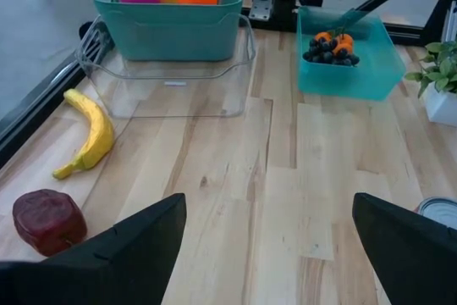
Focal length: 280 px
Input: I need to know whether the banana at pixel column 91, row 135 is less than 200 millimetres from the hand's fingertips. (yes/no)
Output: no
Input: Estimate the gripper-frame move that brings the fingertips to the dark red fruit at pixel column 49, row 219. Roughly is fine.
Output: left: 209 millimetres, then down: 100 millimetres, then forward: 138 millimetres
